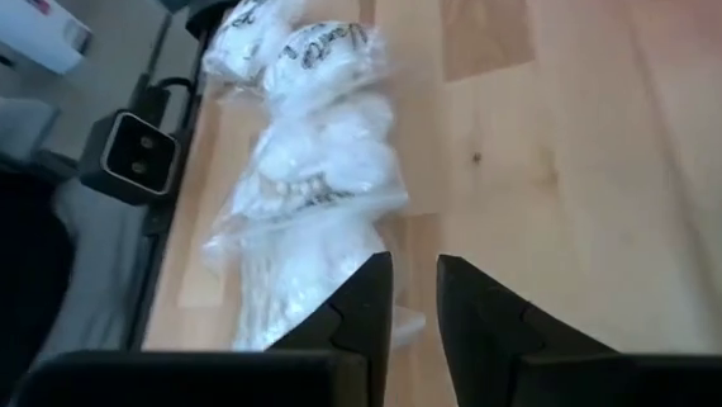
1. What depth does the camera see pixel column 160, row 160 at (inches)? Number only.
10.5
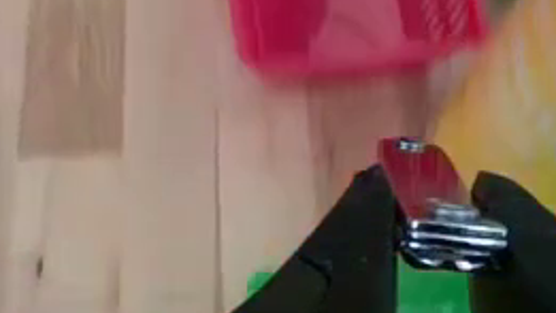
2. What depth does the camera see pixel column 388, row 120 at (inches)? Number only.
13.6
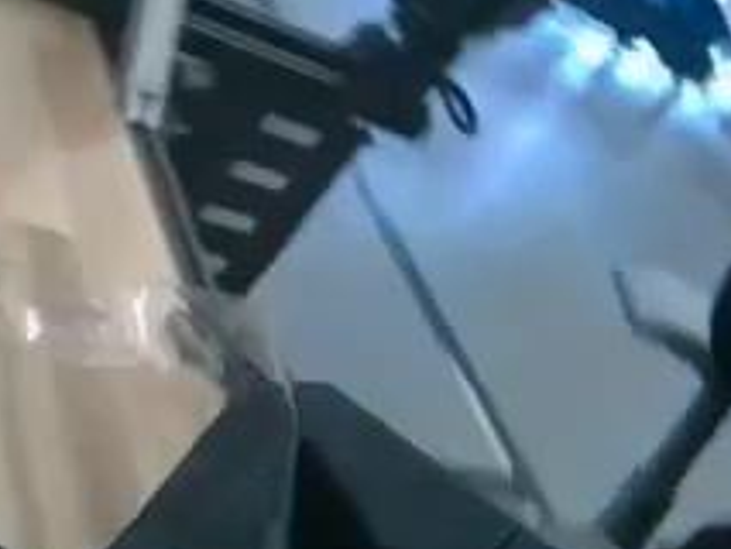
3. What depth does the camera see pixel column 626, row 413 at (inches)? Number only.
111.6
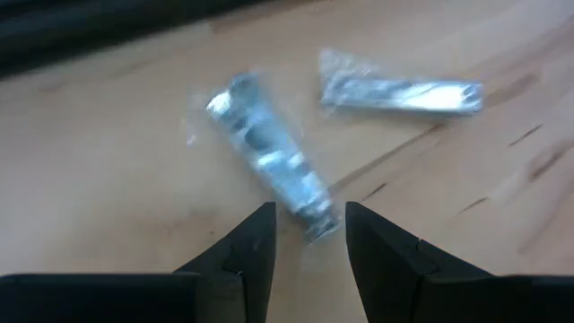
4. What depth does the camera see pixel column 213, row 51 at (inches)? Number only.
5.2
